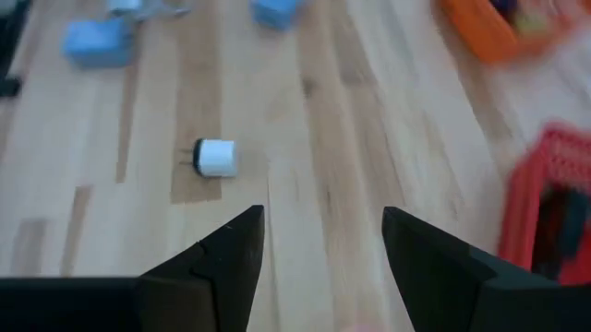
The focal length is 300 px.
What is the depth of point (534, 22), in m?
0.33
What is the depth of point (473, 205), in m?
0.27
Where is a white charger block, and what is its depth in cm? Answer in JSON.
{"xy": [214, 161], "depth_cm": 25.9}
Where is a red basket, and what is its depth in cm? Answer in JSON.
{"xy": [555, 165], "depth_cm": 26.1}
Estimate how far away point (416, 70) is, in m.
0.34
